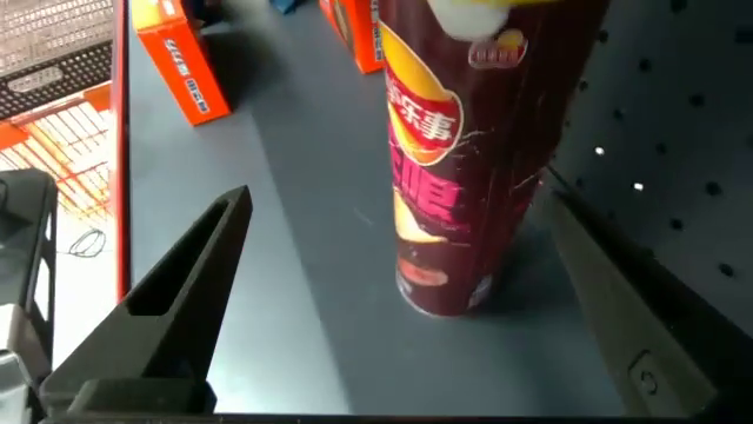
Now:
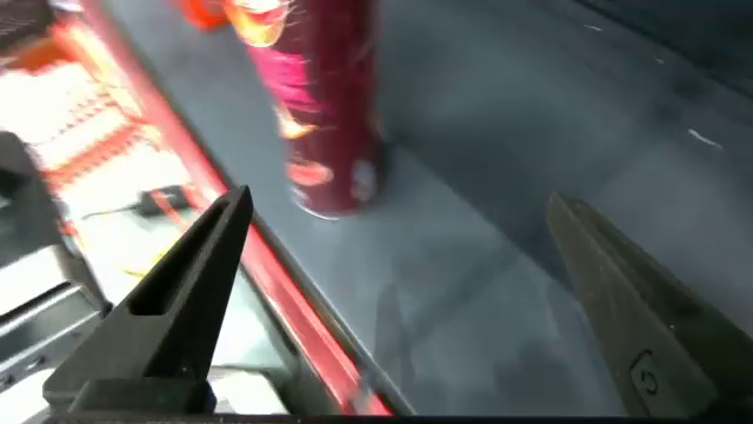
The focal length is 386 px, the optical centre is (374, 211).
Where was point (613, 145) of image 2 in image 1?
[592, 399]
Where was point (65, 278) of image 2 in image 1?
[3, 341]
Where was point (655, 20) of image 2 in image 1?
[674, 268]
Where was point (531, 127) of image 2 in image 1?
[490, 338]
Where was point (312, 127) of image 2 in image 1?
moved
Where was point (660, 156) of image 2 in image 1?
out of view
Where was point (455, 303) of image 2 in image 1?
out of view
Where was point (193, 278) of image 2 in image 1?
on the gripper
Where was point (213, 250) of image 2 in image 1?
on the gripper
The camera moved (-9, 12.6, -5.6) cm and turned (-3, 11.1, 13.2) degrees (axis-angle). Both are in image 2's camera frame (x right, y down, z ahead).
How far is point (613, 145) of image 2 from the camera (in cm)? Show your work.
In image 1: (592, 399)
Lens distortion: small
Without the rotation = (592, 399) rotated by (3, -11.1, -13.2) degrees = (529, 319)
Parallax in y = 319 - 145 = 174 px
Pixels from centre = 319 - 211 = 108 px
Depth = (focal length * move down - pixels from centre * move ahead) / parallax = (386 * 12.6 - 108 * (-5.6)) / 174 = (4863.6 - (-604.8)) / 174 = 5468.4 / 174 = 31.4 cm
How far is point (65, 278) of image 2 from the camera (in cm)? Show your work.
In image 1: (3, 341)
Lens distortion: small
Without the rotation = (3, 341) rotated by (3, -11.1, -13.2) degrees = (-111, 454)
Parallax in x = -111 - 65 = -176 px
Pixels from centre = -111 - 374 = -485 px
Depth = (focal length * move right - pixels from centre * move ahead) / parallax = (386 * (-9) - (-485) * (-5.6)) / (-176) = (-3474 - 2716) / (-176) = -6190 / (-176) = 35.2 cm
